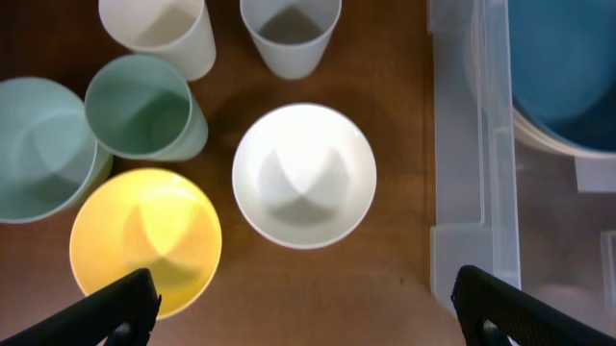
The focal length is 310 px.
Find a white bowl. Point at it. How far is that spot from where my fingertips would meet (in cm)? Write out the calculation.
Where the fingertips would meet: at (305, 284), depth ≈ 9.5 cm
White bowl: at (304, 164), depth ≈ 30.6 cm
Ahead = object depth - fingertip depth = 30.6 - 9.5 = 21.1 cm
Right of the fingertips ≈ -0.3 cm
Down from the fingertips ≈ -4.3 cm
Distance = √(ahead² + right² + down²) = √(21.1² + (-0.3)² + (-4.3)²) = 21.5 cm
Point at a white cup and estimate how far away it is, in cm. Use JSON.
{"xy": [161, 28], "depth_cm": 29.1}
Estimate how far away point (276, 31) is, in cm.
31.2
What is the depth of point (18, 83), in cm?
25.8
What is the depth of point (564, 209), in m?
0.309
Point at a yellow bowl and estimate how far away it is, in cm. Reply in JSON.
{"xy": [146, 226], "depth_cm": 29.1}
